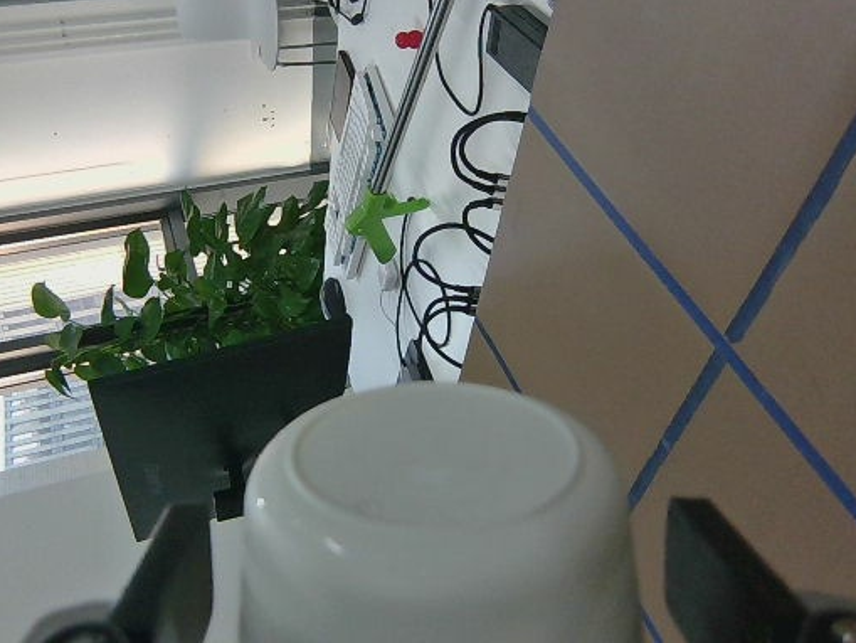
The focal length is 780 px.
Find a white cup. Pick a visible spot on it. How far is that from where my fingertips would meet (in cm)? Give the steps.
Where the fingertips would meet: at (432, 520), depth ≈ 16.0 cm
White cup: at (417, 512), depth ≈ 11.2 cm
Forward = object depth − fingertip depth = 11.2 − 16.0 = -4.8 cm
Right of the fingertips ≈ -0.6 cm
Down from the fingertips ≈ -1.8 cm
Distance = √(forward² + right² + down²) = √((-4.8)² + (-0.6)² + (-1.8)²) = 5.2 cm
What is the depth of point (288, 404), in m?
1.041
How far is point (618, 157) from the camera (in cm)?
49.8
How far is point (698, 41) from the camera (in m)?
0.415
